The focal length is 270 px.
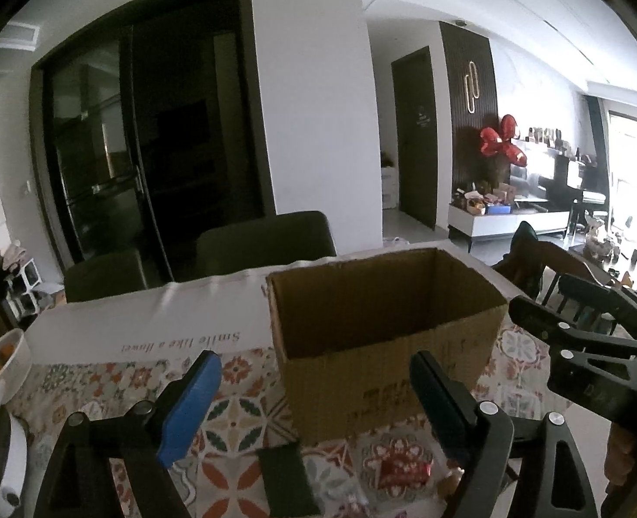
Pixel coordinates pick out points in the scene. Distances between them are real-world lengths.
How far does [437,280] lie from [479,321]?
14.4cm

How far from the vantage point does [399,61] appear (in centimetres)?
254.2

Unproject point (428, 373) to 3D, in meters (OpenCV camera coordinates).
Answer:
(0.044, 0.045, 0.093)

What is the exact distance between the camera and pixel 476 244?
2.226 metres

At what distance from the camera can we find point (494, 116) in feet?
6.607

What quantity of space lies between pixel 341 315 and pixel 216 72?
1500 millimetres

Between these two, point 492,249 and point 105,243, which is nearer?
point 105,243

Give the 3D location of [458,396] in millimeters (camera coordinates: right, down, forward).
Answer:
(49, 47, 75)

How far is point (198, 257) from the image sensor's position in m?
0.655

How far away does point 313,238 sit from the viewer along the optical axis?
70.9 centimetres

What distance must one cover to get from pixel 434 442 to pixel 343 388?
0.149 metres

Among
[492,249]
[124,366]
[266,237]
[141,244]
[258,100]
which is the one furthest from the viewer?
[492,249]

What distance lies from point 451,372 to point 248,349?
30.7cm

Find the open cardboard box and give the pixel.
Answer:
(384,334)

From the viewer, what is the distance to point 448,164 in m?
2.282

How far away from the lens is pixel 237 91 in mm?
1171

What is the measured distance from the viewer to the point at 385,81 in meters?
2.984

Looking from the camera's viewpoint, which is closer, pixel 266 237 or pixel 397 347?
pixel 397 347
